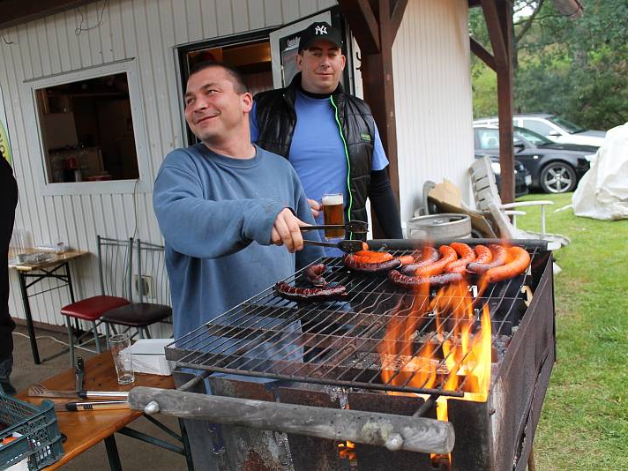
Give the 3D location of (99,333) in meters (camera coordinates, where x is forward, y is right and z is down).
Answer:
(6.79, -2.55, 1.17)

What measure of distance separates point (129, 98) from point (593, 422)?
5.33 m

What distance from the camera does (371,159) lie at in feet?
13.2

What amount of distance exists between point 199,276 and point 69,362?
4.65 m

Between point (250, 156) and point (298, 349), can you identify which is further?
point (250, 156)

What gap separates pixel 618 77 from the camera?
2126cm

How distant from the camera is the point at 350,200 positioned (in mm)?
3776

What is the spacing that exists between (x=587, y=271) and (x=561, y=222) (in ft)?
11.2

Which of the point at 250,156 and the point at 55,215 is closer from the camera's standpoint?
the point at 250,156

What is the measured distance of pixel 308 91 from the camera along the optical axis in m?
3.79

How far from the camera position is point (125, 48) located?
586cm

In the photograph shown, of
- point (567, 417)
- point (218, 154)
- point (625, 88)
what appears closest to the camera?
point (218, 154)

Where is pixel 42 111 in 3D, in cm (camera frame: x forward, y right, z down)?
(669, -318, -145)

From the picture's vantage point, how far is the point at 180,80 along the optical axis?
5596 mm

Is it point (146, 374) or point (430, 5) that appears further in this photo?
point (430, 5)

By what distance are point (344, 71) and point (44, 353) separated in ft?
15.2

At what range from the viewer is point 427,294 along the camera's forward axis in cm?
218

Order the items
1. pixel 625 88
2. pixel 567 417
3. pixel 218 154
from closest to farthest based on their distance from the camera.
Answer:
pixel 218 154, pixel 567 417, pixel 625 88

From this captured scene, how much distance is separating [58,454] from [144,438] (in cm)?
62

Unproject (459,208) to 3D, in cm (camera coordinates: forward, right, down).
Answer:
(620, 157, -29)

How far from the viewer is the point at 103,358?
3391mm

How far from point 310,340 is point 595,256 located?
7.46m

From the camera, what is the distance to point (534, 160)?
1382 centimetres
